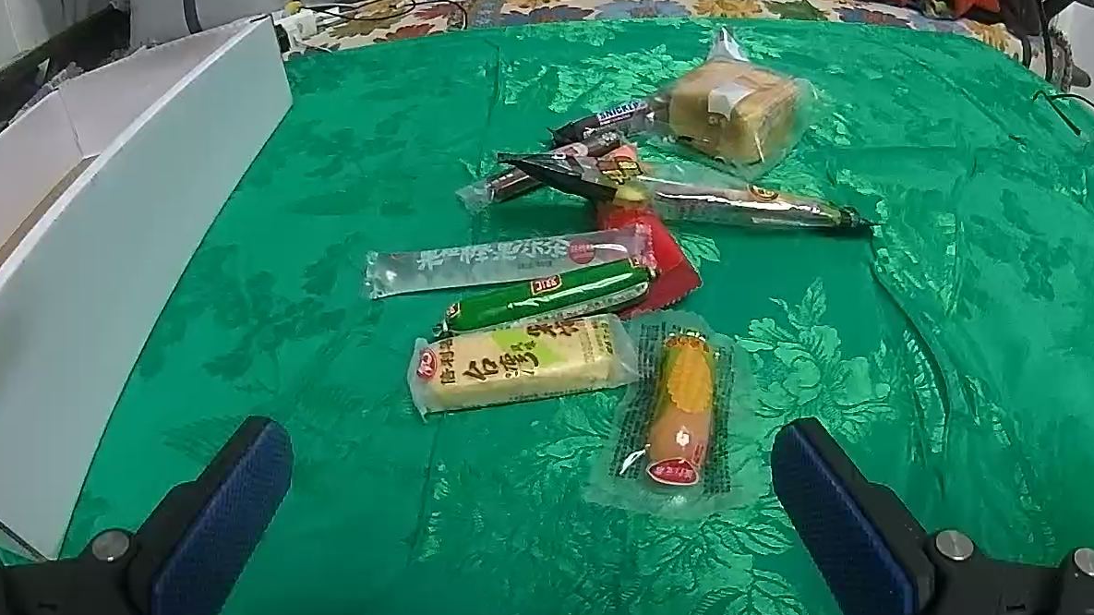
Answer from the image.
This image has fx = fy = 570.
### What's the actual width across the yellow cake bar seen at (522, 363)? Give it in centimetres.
3.4 centimetres

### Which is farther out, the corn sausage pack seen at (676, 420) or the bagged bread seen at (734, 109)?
the bagged bread

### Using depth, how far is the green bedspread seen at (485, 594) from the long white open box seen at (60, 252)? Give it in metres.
0.251 metres

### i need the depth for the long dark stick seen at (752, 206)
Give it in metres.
0.295 metres

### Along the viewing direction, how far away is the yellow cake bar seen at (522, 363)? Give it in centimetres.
23.1 centimetres

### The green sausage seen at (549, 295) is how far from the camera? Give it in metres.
0.255 metres

